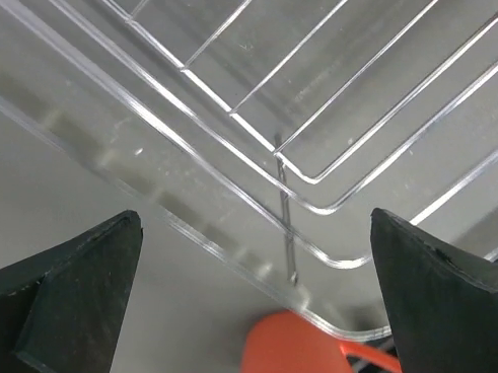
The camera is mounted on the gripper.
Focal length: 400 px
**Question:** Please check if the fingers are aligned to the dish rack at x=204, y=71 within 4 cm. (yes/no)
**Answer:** yes

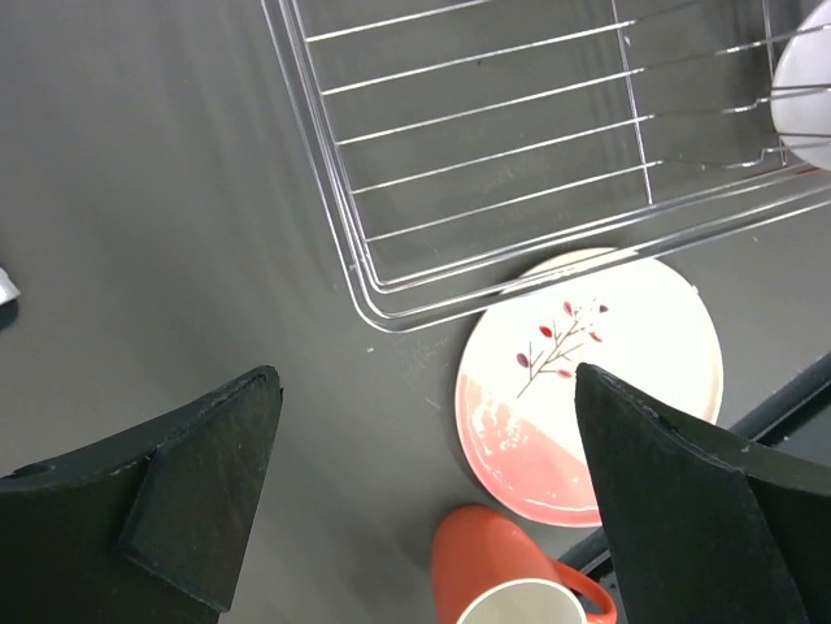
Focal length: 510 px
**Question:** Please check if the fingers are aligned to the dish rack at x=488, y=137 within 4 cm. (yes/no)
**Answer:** no

